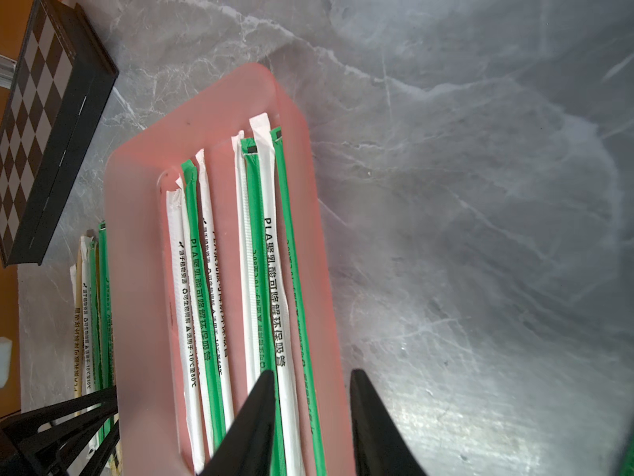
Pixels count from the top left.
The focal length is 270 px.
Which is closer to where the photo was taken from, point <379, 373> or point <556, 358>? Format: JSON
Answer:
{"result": "point <556, 358>"}
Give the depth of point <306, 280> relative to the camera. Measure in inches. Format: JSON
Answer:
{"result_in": 5.9}
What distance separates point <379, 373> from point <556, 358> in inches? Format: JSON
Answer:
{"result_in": 3.1}
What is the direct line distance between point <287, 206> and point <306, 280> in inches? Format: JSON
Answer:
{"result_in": 2.0}
